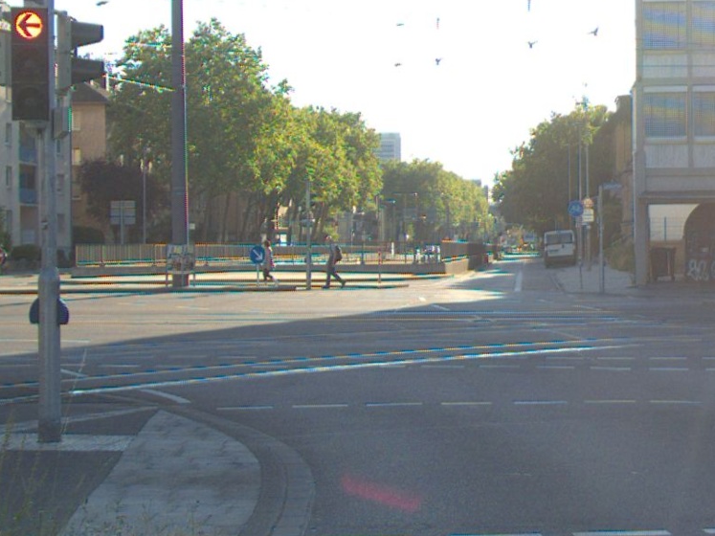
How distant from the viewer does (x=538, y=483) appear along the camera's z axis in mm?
9810

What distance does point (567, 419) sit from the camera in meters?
13.4

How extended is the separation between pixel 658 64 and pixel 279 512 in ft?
156

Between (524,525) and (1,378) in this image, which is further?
(1,378)

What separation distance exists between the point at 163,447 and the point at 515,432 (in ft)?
9.42

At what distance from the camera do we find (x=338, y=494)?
31.2ft

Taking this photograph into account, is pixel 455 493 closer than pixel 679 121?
Yes

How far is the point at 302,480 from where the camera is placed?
33.2ft

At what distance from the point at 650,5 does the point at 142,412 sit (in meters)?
43.0

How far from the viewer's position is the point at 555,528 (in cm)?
829

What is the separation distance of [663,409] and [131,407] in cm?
495

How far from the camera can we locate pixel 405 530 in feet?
27.1

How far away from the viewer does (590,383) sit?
1677 centimetres

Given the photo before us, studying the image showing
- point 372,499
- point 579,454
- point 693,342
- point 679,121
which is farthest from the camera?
point 679,121

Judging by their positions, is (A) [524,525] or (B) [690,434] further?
(B) [690,434]

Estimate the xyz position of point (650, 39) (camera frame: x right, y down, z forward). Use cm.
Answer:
(1040, -777, 5430)

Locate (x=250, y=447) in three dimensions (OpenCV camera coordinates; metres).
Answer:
(-0.79, 1.27, 11.75)

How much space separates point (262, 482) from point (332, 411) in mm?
4248

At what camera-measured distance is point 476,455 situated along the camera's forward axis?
11.2 metres

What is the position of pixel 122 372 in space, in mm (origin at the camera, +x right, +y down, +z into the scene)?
(-2793, 1188, 19032)

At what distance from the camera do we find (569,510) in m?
8.85

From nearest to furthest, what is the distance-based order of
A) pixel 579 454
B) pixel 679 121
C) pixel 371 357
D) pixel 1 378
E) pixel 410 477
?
pixel 410 477 < pixel 579 454 < pixel 1 378 < pixel 371 357 < pixel 679 121

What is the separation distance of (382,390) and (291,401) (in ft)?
4.12
